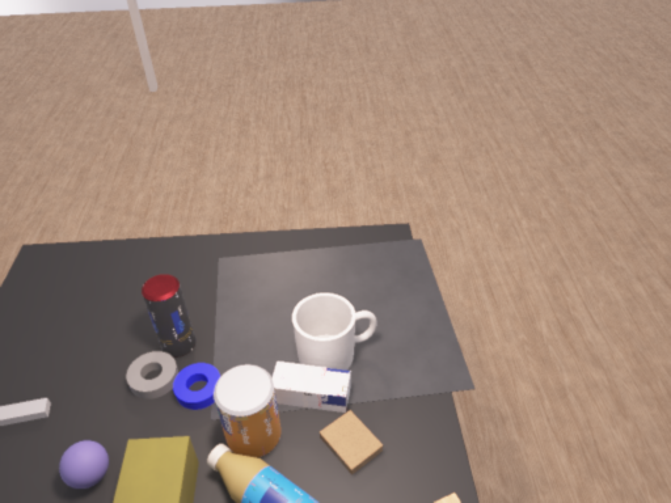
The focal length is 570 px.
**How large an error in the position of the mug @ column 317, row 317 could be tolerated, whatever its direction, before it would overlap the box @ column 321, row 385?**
Roughly 0.3 in

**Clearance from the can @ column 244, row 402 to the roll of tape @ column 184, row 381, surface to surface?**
Roughly 1.7 in

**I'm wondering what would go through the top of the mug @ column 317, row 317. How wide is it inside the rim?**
Roughly 3.2 in

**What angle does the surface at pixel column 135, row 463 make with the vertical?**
Roughly 90°

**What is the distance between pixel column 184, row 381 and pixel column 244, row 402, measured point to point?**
Roughly 6.8 in

